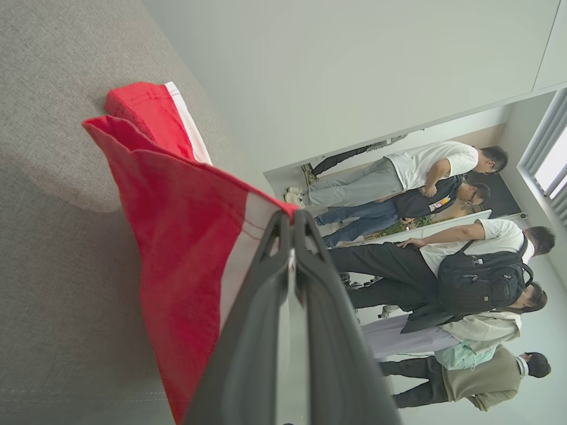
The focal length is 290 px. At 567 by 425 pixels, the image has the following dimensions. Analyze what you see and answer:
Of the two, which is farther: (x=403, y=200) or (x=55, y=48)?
(x=403, y=200)

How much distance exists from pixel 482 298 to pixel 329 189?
1.11 m

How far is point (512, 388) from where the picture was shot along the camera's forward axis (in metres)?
1.99

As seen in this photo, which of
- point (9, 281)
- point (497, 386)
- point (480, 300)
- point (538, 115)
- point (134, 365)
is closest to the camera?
point (9, 281)

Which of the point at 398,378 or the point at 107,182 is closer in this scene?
the point at 107,182

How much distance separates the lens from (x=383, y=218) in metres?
2.28

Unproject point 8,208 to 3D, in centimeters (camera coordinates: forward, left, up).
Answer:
(17.6, 17.5, 0.3)

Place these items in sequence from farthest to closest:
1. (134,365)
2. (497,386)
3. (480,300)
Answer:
1. (497,386)
2. (480,300)
3. (134,365)

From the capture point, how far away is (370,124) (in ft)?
3.05

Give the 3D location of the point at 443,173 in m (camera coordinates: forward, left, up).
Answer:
(1.794, -0.997, 0.242)

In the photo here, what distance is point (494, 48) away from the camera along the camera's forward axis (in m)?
0.72

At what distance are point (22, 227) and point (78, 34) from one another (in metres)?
0.18

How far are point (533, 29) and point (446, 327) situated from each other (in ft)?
5.42

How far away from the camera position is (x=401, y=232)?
2.53 m

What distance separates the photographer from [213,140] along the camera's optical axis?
1.562 feet

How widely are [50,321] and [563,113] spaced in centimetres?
372.3

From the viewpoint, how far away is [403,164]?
1.89 metres

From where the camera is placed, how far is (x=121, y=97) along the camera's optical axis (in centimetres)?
26.3

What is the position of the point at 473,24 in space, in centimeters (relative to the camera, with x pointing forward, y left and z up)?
(67.6, -46.7, 46.1)

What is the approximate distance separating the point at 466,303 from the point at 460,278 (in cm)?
13.3

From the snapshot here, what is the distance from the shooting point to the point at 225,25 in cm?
67.2

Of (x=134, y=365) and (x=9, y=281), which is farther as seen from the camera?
(x=134, y=365)

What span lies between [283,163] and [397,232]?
71.01 inches
